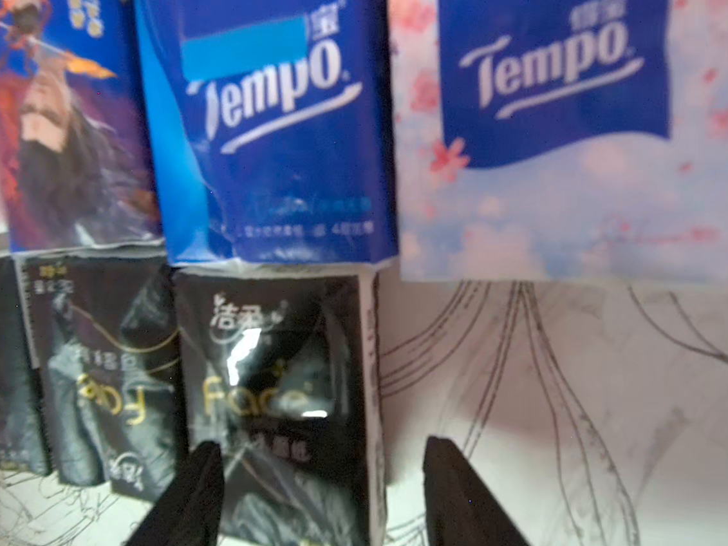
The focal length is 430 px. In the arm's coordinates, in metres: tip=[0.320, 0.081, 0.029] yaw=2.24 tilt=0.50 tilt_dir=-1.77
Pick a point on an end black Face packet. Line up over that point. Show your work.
End black Face packet: pixel (286, 374)
Where the gripper would land: (326, 466)
Error right in the image ≈ -0.009 m
Error up in the image ≈ 0.019 m
Image right, in the arm's axes = (cos(yaw), sin(yaw)) = (cos(2.24), sin(2.24)) = (-0.620, 0.784)
Image up, in the arm's axes = (-sin(yaw), cos(yaw)) = (-0.784, -0.620)
Move = error right * image right + error up * image up = -0.009 * (-0.620, 0.784) + 0.019 * (-0.784, -0.620) = (-0.009, -0.019) m
New position = tip + move = (0.320, 0.081) + (-0.009, -0.019) = (0.311, 0.062) m
Distance to move = sqrt((-0.009)^2 + (-0.019)^2) = 0.021 m
Lined up before the move (within 0.02 m)? 0.021 >= 0.02, so no
